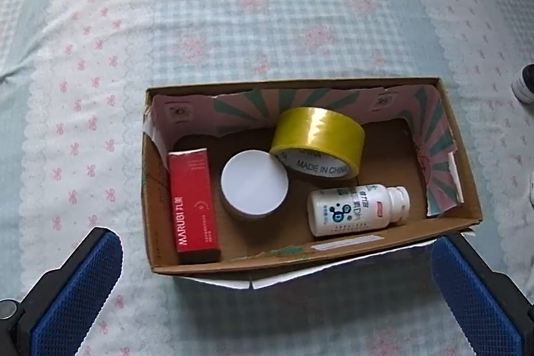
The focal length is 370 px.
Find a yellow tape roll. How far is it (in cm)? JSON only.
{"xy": [318, 140], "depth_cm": 34.6}
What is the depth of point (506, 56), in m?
0.540
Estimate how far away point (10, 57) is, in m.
0.434
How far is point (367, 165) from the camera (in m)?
0.435
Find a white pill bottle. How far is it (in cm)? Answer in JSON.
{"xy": [355, 209], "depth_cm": 36.5}
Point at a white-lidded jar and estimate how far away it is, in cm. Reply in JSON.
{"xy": [253, 182], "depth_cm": 37.0}
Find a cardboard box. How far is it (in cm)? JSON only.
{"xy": [313, 256], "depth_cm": 29.3}
